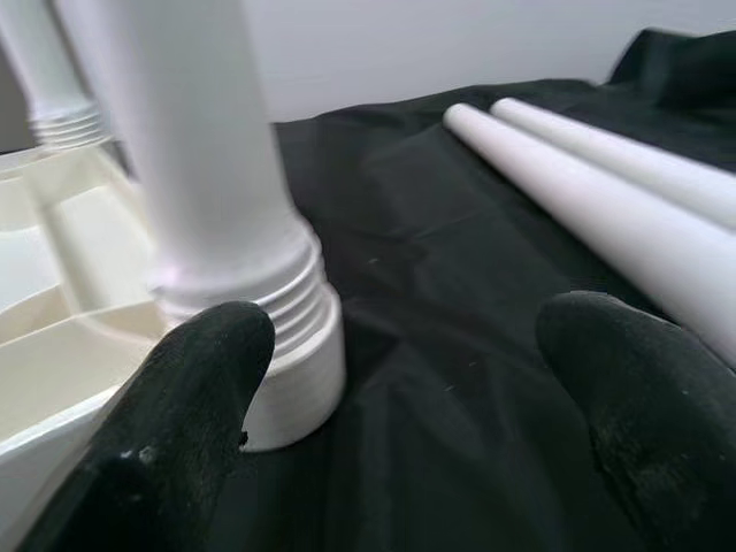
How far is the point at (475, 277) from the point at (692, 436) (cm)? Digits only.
18.9

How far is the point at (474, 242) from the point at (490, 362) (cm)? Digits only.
10.5

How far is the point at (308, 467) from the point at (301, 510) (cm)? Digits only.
1.5

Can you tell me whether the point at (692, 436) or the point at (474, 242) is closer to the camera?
point at (692, 436)

